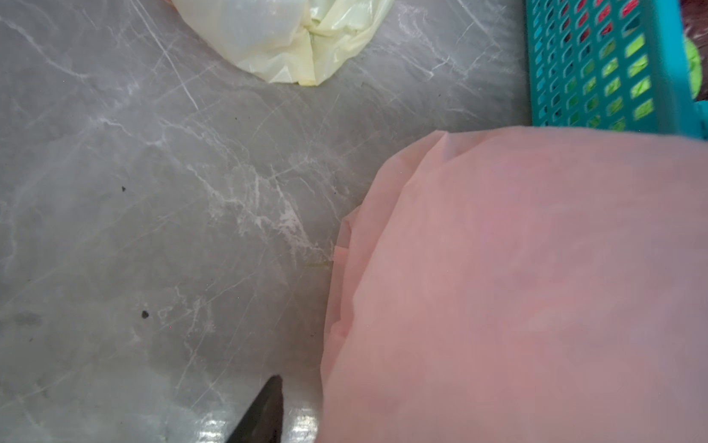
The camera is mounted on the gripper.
- What is the true 3D distance from the spot at pixel (24, 311) to the spot at pixel (39, 233) (mm)?
= 39
- Depth order question: does the spot at pixel (39, 233) come after the spot at pixel (417, 102) going away from the camera? Answer yes or no.
= No
- I want to know how far the spot at pixel (304, 72) is from the camera. In mm, please.
= 172
- Which is the closer of the two, the spot at pixel (524, 41) or the spot at pixel (21, 408)?
= spot at pixel (21, 408)
- From the spot at pixel (524, 41), how far is the spot at pixel (113, 438) (mm)?
= 378
- Depth of the spot at pixel (24, 311) from the viewer (mm)?
= 144
